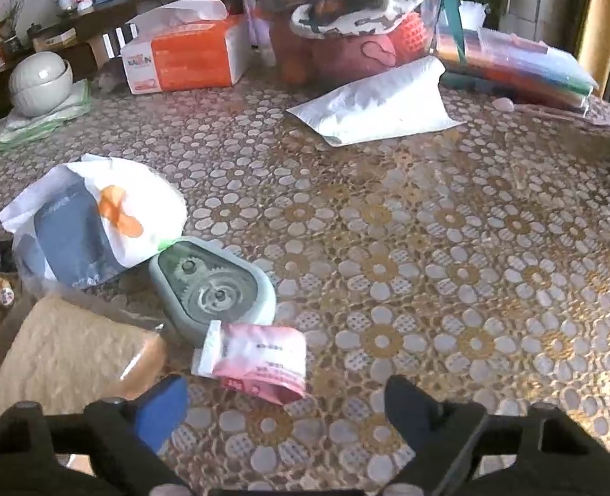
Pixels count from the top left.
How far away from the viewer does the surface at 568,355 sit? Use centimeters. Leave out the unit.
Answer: 17
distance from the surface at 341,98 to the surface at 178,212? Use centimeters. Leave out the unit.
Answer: 19
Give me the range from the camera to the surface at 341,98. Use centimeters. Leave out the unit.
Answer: 33
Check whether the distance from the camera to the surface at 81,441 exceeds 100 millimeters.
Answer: no
